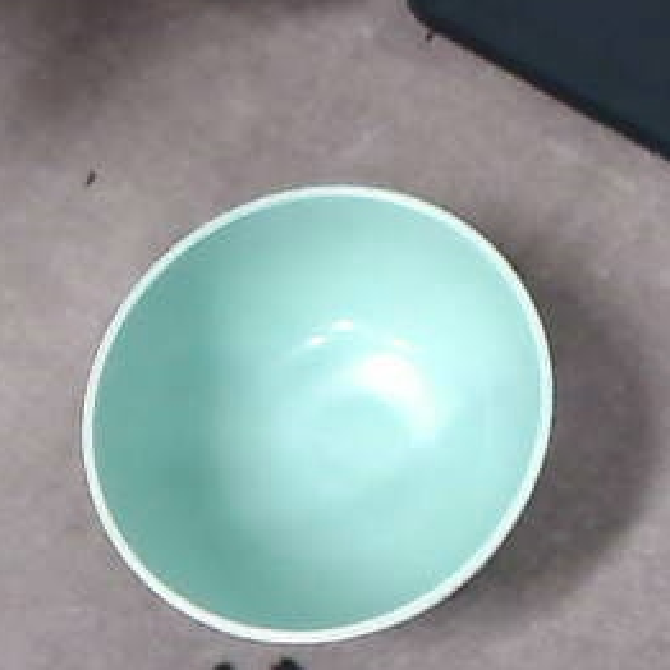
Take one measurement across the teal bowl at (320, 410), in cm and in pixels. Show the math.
True span ≈ 12.2 cm
Opposite edges: (85, 414), (551, 414)
Span in pixels = 551 − 85 = 466 px
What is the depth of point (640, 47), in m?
0.350
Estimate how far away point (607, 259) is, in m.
0.337
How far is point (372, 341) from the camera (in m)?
0.342
